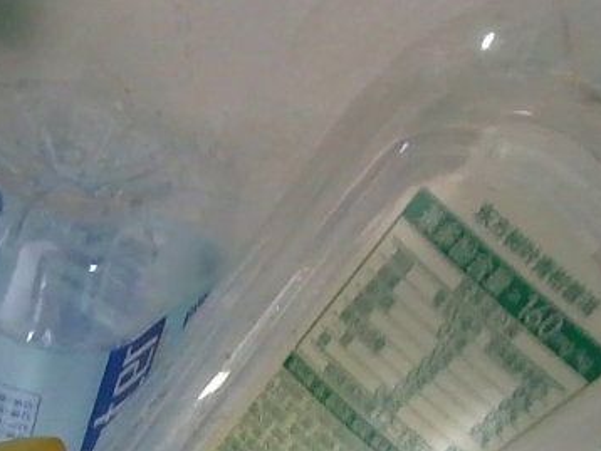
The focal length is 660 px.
* **line length pixel (x=57, y=161) to pixel (x=574, y=356) (meters):** 0.123
* **pixel (x=57, y=161) depth (meters):** 0.155
* **distance camera to pixel (x=279, y=161) (meters):** 0.143
* **pixel (x=355, y=24) depth from viewpoint (meters):** 0.128
